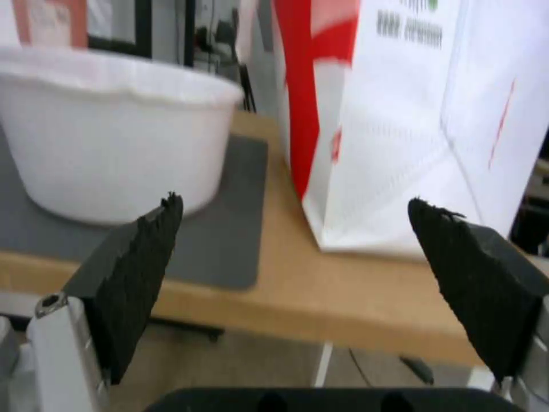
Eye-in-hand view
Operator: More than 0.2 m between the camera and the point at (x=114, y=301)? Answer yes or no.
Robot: no
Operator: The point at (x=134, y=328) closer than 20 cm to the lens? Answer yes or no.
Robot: yes
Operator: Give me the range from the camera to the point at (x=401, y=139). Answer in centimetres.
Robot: Its depth is about 24 cm.
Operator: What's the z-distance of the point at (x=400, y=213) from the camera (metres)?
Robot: Estimated at 0.26 m.
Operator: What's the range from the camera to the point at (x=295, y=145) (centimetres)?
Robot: 29 cm.
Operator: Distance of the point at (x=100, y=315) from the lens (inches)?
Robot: About 3 in from the camera.
